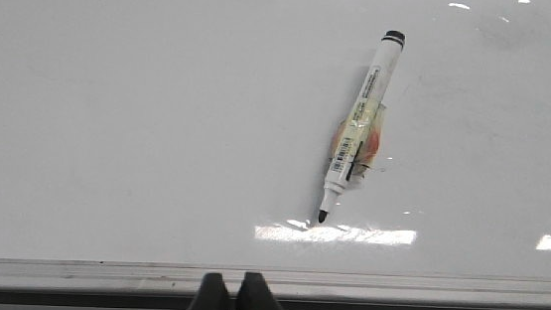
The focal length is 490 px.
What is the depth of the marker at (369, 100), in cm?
32.3
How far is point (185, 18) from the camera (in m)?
0.353
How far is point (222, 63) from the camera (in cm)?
34.7
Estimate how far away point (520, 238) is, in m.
0.328
